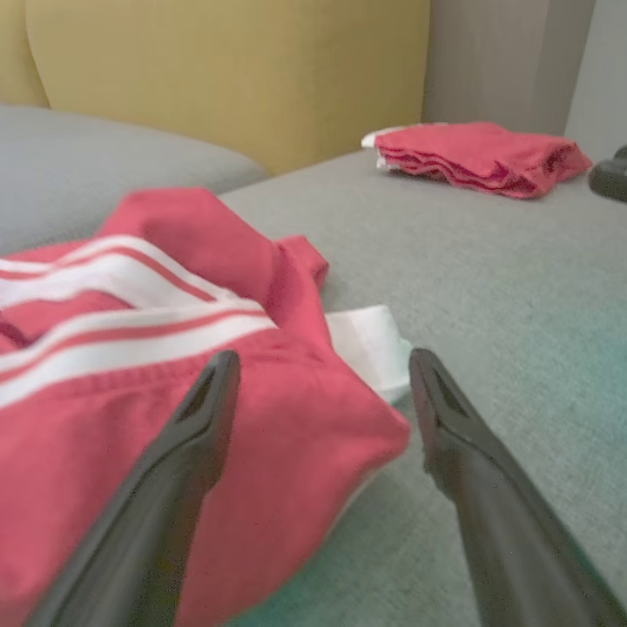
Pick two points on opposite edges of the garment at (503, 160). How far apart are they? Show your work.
Real span: about 19.5 cm
Edge pixels: (370, 134), (577, 175)
Span in pixels = sqrt((577 - 370)^2 + (175 - 134)^2) = 211 px
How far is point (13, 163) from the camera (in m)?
0.569
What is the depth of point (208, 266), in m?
0.132
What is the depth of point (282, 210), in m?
0.337
